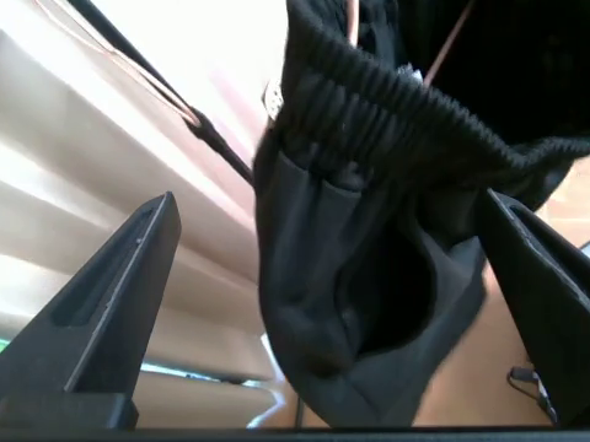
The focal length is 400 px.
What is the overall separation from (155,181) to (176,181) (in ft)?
0.153

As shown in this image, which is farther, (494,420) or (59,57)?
(494,420)

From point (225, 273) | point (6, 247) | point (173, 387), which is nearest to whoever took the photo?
point (6, 247)

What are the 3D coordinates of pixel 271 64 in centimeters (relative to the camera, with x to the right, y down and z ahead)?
(-7.8, -52.9, 135.5)

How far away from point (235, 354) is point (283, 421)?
31.0 cm

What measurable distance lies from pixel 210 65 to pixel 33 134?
544 mm

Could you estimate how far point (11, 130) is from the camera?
1.956 feet

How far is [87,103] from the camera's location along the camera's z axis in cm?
67.2

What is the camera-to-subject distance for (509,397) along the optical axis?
1.005m

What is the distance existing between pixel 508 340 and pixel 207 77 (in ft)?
3.483

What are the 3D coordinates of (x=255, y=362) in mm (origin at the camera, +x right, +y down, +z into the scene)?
(-115, 417, 1173)

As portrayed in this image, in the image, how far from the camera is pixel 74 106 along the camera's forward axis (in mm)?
655

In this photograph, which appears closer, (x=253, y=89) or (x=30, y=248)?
(x=30, y=248)

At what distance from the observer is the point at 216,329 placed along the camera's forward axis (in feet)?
3.551

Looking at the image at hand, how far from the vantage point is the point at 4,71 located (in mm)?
570

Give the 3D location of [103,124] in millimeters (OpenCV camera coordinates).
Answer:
(-334, -169, 708)

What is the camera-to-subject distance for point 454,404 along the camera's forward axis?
1052 millimetres

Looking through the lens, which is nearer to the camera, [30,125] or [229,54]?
[30,125]

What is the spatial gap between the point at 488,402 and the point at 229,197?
0.908m

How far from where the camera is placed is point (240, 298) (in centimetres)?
112.5

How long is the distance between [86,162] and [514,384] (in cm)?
100.4

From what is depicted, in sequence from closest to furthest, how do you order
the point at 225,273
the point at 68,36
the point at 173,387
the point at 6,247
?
the point at 6,247
the point at 68,36
the point at 173,387
the point at 225,273

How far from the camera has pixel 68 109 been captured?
65.3 centimetres
